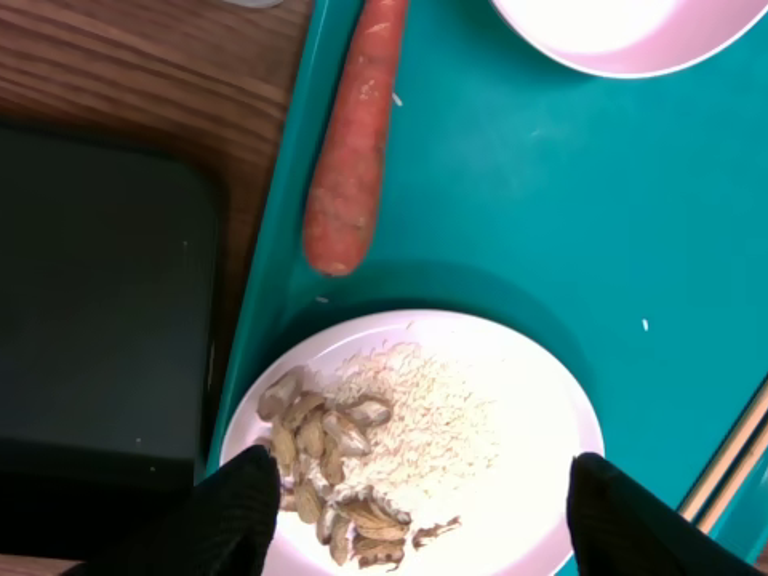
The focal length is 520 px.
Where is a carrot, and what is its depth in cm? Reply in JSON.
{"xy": [344, 199], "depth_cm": 20.1}
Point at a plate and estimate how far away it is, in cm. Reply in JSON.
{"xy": [511, 541], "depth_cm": 28.2}
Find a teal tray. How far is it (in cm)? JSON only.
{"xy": [604, 205], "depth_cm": 23.7}
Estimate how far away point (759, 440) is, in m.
0.28
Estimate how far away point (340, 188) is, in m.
0.20
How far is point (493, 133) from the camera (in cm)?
22.3
